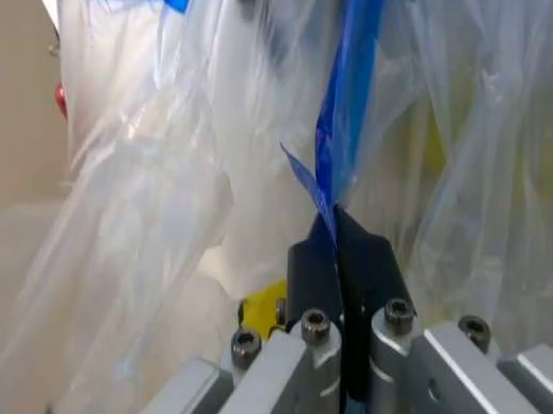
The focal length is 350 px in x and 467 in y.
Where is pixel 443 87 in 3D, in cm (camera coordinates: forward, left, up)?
(18.0, -8.9, 4.8)

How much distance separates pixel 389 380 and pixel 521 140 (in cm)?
13.1

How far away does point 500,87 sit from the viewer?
0.533ft

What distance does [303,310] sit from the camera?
0.309 feet

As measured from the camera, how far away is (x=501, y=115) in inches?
6.51

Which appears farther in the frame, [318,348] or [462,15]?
[462,15]

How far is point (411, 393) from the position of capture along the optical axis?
81 millimetres

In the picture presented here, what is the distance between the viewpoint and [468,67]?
0.561 feet

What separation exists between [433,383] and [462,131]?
0.141 metres

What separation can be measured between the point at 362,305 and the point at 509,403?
0.130 feet

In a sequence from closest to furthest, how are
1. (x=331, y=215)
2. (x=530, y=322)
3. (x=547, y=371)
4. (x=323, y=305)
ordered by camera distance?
(x=547, y=371) → (x=323, y=305) → (x=331, y=215) → (x=530, y=322)

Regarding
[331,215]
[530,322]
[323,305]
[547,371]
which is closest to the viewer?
[547,371]

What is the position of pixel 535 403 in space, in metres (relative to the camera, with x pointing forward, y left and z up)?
(0.066, -0.053, -0.030)

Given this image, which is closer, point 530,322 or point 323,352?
point 323,352

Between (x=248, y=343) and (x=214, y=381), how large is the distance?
0.014 m

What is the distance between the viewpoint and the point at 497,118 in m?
0.167

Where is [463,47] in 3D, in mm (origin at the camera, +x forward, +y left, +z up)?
(169, -94, 60)

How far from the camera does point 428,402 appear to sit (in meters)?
0.076

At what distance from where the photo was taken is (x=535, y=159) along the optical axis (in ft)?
0.512

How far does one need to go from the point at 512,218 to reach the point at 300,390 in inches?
6.28

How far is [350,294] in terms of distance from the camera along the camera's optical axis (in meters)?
0.100

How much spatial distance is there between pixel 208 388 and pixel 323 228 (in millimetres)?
67

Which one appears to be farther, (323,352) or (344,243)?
(344,243)
